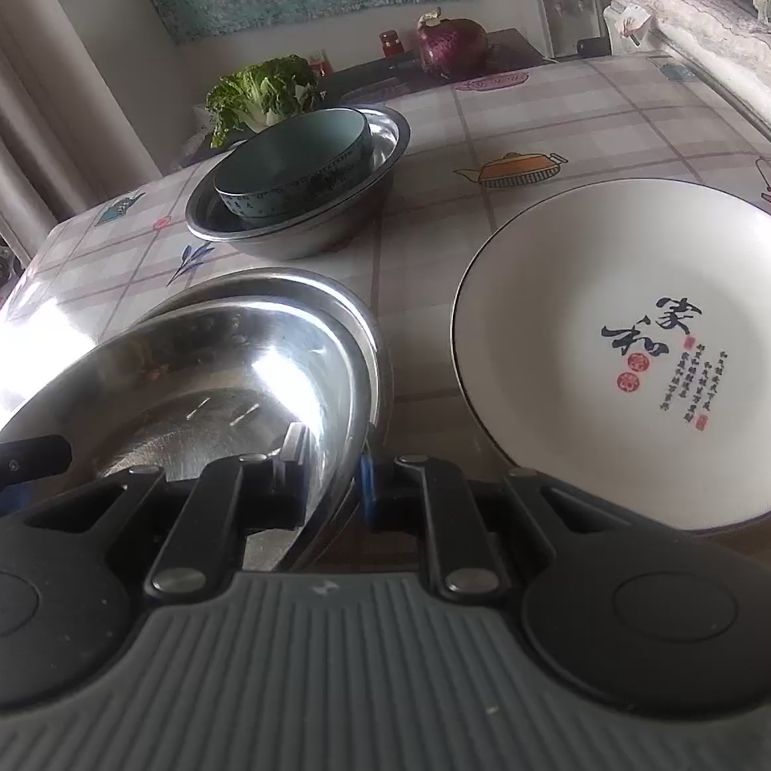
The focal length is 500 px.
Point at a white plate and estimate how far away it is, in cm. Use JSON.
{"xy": [597, 256], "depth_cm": 22.5}
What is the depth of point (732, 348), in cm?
16.5
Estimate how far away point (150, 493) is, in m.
0.079
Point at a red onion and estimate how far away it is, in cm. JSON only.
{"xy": [453, 46], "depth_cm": 53.8}
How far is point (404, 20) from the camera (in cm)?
177.1
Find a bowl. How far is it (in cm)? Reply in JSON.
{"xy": [287, 184], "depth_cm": 29.6}
